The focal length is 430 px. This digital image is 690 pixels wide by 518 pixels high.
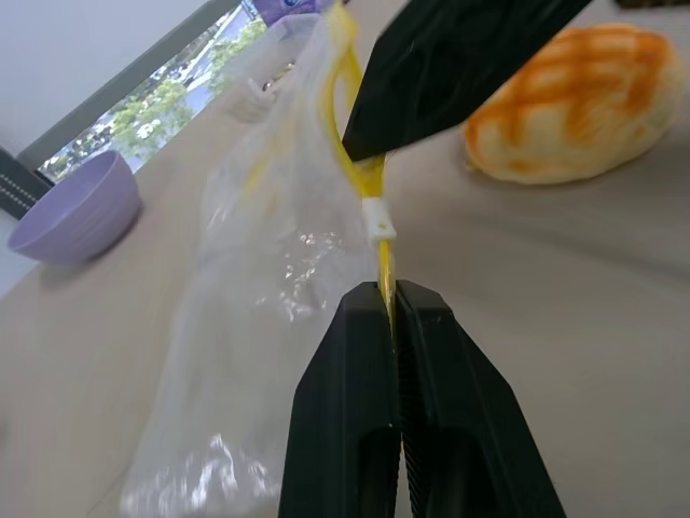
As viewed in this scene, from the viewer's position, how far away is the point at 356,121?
105mm

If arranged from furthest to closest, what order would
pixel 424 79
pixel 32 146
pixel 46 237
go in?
pixel 32 146
pixel 46 237
pixel 424 79

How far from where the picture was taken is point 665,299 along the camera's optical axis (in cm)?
14.0

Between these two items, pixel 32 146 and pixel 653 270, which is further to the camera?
pixel 32 146

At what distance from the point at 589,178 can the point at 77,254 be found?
1.351 feet

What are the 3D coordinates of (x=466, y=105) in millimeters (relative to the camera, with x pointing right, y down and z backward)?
(27, -35, -95)

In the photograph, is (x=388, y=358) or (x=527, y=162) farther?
(x=527, y=162)

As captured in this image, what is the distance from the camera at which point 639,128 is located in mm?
170

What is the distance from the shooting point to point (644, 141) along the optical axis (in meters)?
0.175

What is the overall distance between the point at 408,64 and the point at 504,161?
0.125m

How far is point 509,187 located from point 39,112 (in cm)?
74.2

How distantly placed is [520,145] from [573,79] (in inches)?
1.27

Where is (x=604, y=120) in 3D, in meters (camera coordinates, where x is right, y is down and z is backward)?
(0.105, -0.056, -0.170)

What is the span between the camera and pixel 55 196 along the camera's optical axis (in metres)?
0.467

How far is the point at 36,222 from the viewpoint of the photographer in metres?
0.453

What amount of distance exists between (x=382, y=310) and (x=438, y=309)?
0.010 metres

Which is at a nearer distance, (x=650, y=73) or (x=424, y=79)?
(x=424, y=79)

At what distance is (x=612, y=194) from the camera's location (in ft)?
0.579

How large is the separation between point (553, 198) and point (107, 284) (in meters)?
0.382

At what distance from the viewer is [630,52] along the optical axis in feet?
0.540

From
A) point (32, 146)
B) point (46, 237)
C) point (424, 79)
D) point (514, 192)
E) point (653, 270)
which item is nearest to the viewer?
point (424, 79)

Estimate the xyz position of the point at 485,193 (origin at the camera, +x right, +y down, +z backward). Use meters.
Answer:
(0.071, -0.033, -0.214)

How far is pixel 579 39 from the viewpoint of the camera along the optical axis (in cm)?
17.6
